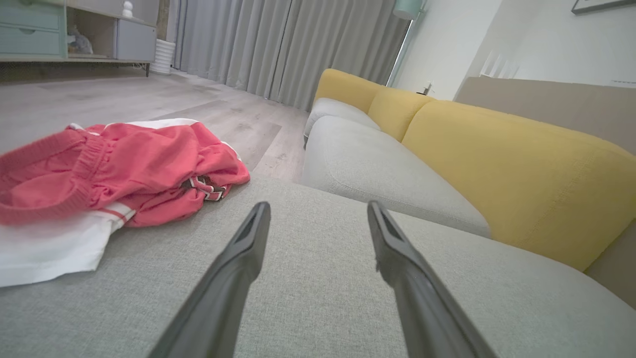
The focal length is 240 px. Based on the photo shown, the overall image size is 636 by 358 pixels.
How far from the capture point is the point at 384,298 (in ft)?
0.848

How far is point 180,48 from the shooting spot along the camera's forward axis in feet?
10.939

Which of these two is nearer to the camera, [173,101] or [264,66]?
[173,101]

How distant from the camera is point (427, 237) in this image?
41.8 cm

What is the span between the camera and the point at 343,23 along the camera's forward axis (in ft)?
10.682

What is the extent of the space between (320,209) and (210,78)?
387.9 centimetres

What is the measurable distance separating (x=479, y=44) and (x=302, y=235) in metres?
2.079

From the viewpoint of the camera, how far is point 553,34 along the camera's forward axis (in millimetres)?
1405

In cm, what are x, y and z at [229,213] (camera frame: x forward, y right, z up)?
(31.1, -11.3, -3.1)

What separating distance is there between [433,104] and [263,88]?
2768 mm

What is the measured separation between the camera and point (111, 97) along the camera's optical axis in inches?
64.77

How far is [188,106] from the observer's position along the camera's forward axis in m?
2.026

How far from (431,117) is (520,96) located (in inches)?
17.23

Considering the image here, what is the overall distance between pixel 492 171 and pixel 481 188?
70mm

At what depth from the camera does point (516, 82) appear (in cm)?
126.5

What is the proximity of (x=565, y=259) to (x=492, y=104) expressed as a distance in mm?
1038

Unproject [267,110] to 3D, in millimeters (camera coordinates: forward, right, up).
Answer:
(2838, -598, 929)

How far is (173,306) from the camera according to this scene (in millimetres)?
189

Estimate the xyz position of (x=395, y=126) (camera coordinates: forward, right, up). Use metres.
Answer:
(1.847, 0.593, 0.483)

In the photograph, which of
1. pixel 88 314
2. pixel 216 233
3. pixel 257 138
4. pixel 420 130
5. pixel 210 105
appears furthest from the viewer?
pixel 210 105

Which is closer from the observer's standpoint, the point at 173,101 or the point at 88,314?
the point at 88,314

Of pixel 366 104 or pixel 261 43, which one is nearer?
pixel 366 104

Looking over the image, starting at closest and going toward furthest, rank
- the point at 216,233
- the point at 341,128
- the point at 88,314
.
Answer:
the point at 88,314
the point at 216,233
the point at 341,128
